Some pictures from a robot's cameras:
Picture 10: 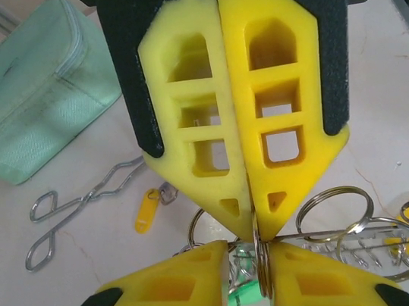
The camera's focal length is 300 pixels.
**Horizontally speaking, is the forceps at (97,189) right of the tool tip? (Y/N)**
N

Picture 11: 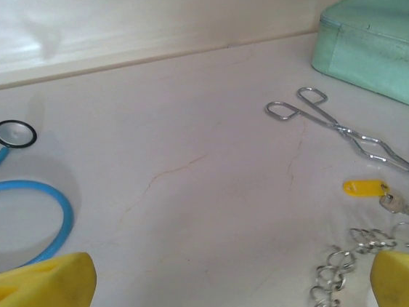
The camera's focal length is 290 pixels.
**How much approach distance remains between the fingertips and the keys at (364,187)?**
20.2 cm

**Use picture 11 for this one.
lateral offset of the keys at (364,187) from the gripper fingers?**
right: 14.7 cm

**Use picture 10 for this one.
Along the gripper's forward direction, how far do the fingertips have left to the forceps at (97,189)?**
24.2 cm

